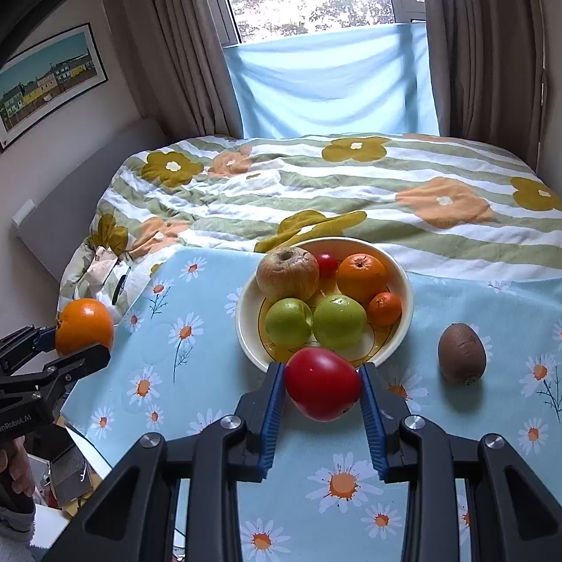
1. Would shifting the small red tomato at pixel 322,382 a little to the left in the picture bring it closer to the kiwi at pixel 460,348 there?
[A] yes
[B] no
B
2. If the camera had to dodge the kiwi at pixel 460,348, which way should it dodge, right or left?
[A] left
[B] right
A
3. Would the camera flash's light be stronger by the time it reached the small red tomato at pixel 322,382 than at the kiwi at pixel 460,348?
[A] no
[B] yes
B
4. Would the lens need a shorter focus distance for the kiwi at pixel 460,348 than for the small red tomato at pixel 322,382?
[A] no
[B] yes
A
